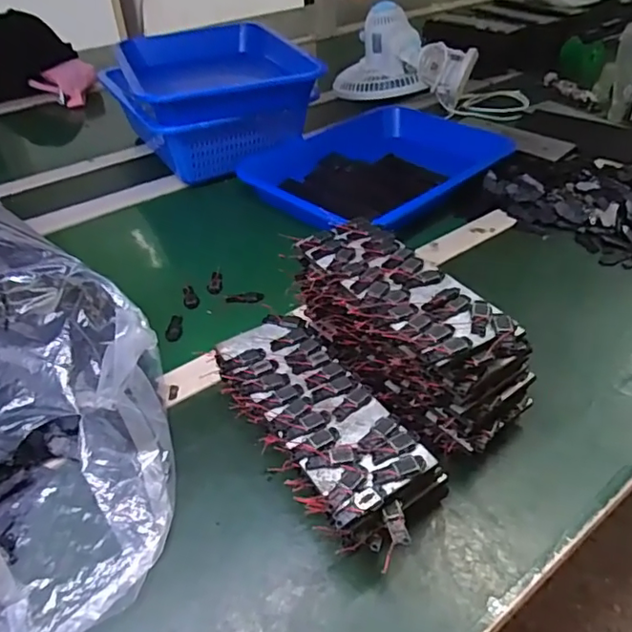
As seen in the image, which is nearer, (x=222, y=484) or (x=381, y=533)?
(x=381, y=533)

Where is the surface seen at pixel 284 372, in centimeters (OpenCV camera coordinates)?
(-2.6, 4.7, 46.0)

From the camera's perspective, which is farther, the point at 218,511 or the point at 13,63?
the point at 13,63

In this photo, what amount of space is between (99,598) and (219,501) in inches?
3.91

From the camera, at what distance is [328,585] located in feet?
1.224

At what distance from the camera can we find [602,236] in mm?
694

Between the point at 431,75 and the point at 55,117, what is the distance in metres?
0.795

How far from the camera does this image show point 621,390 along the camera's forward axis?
50.4cm

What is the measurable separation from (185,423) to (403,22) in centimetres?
88.9

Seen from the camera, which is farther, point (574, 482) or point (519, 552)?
point (574, 482)

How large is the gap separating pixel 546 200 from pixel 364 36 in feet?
1.812

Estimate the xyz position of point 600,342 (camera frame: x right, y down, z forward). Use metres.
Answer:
(0.287, 0.026, 0.564)

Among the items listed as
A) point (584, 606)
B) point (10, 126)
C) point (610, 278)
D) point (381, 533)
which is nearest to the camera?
point (381, 533)

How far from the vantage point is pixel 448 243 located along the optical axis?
0.703 meters

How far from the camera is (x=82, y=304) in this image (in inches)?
19.99

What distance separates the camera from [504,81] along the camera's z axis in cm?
116.8

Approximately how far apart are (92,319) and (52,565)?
8.02 inches

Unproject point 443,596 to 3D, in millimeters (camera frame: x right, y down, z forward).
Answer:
(84, 184, 366)

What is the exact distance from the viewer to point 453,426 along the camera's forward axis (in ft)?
1.421

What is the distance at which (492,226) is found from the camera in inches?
28.60

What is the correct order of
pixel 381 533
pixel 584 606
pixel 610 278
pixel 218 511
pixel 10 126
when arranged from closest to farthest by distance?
pixel 381 533 < pixel 218 511 < pixel 610 278 < pixel 584 606 < pixel 10 126

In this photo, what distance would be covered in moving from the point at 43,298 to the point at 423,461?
0.358 metres

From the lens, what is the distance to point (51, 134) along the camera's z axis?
1.223 metres
